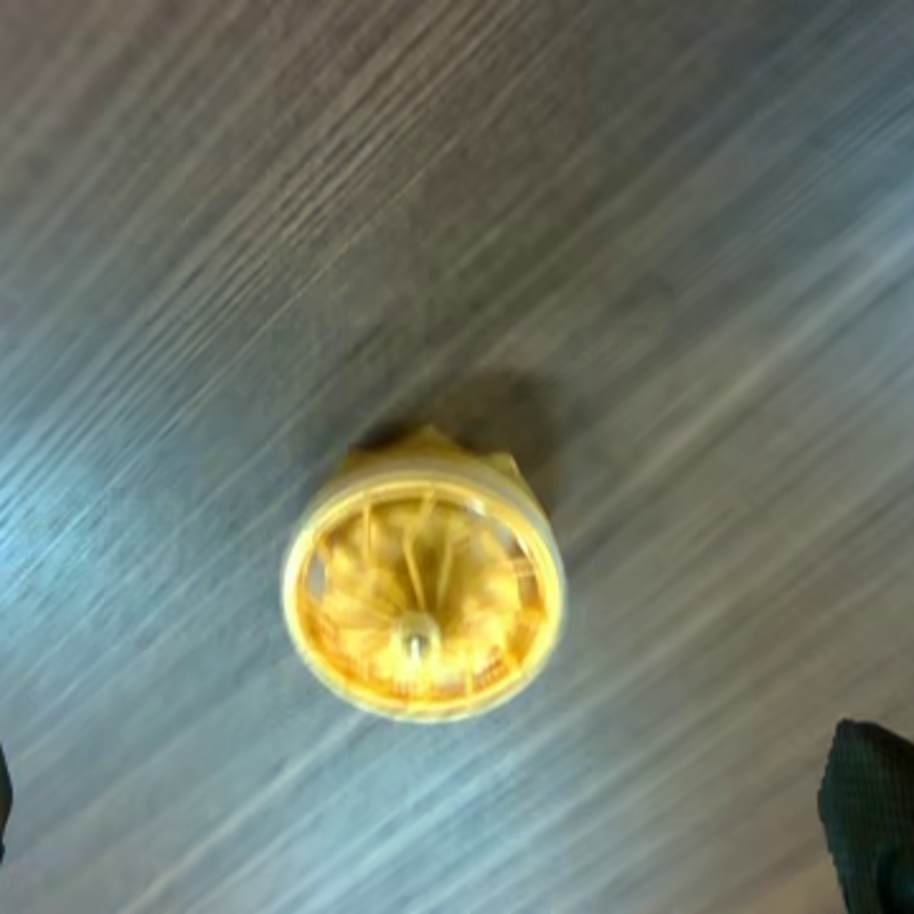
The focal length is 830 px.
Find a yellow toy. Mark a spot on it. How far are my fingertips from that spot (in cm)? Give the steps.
Where the fingertips would meet: at (419, 757), depth: about 9.5 cm
Yellow toy: at (420, 569), depth: about 14.5 cm
Forward = object depth - fingertip depth = 14.5 - 9.5 = 5.0 cm
Right of the fingertips: about 0.0 cm
Down from the fingertips: about -1.5 cm
Straight-line distance = sqrt(forward^2 + right^2 + down^2) = sqrt(5.0^2 + 0.0^2 + (-1.5)^2) = 5.2 cm
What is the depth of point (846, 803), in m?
0.090
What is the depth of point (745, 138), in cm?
14.1
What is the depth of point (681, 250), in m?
0.148
